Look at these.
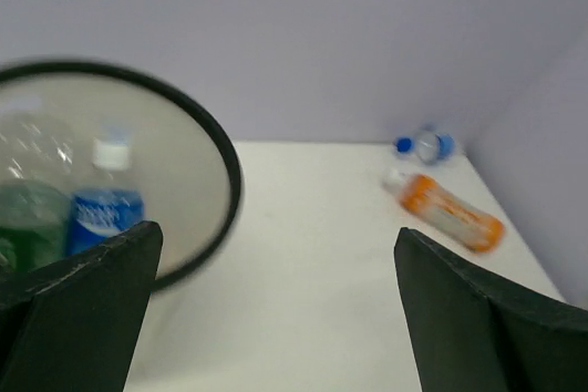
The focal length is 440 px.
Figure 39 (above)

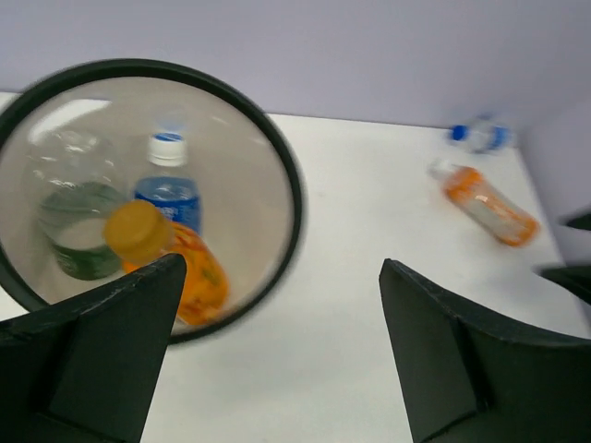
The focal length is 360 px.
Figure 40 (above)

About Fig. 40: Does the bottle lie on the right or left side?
right
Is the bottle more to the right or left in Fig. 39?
left
